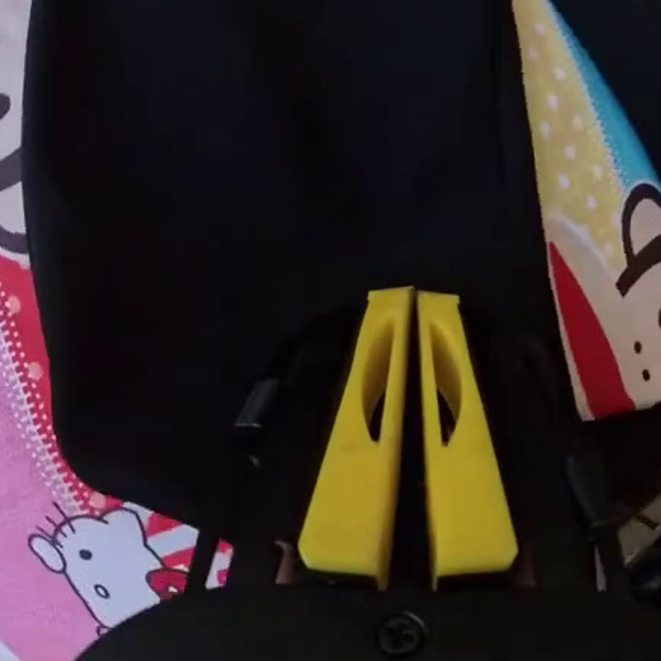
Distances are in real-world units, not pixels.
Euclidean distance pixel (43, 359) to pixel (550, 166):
27 cm
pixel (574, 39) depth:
19 cm
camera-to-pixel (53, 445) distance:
18 cm
